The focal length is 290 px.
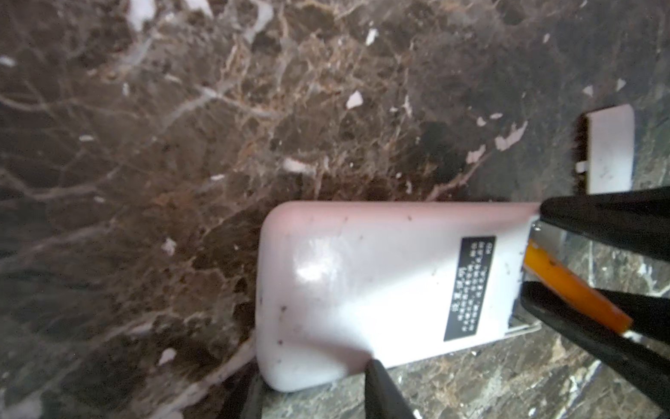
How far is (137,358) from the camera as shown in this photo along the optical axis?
0.255ft

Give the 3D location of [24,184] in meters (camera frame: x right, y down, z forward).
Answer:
(-0.074, -0.005, 0.062)

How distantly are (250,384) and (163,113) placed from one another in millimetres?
73

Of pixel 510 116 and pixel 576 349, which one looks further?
pixel 576 349

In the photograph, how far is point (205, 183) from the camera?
0.080 metres

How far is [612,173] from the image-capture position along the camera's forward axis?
0.543 feet

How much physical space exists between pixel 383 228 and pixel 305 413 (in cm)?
7.3

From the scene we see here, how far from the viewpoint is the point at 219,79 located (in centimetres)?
7.8

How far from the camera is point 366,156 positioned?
0.103 metres

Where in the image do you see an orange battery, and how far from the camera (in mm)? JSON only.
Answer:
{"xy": [568, 283], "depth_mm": 120}

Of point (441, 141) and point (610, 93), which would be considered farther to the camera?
point (610, 93)

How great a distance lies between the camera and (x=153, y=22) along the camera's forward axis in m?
0.069

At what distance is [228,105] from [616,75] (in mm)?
198

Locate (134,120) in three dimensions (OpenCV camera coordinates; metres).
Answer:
(-0.052, -0.021, 0.070)

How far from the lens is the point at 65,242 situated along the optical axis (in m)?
0.067

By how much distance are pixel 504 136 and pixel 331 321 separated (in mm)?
107

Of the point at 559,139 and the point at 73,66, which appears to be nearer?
the point at 73,66

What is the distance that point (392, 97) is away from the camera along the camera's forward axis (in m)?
0.104
